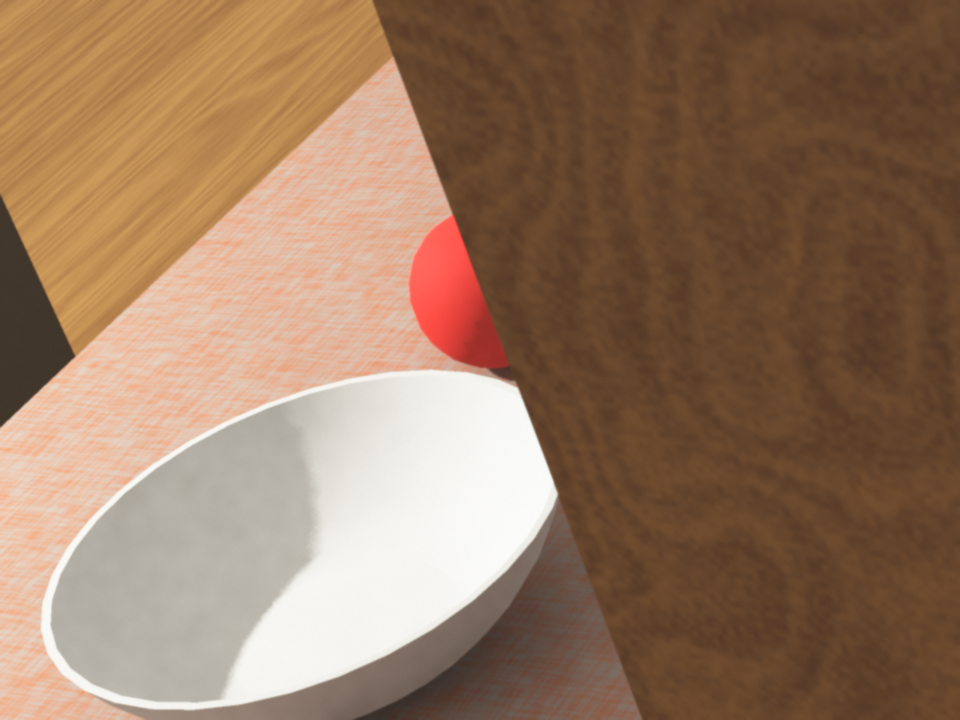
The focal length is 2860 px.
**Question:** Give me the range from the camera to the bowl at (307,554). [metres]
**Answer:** Somewhere near 0.986 m.

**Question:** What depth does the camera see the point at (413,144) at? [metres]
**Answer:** Somewhere near 1.262 m.

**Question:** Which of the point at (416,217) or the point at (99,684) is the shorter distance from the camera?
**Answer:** Should be the point at (99,684).

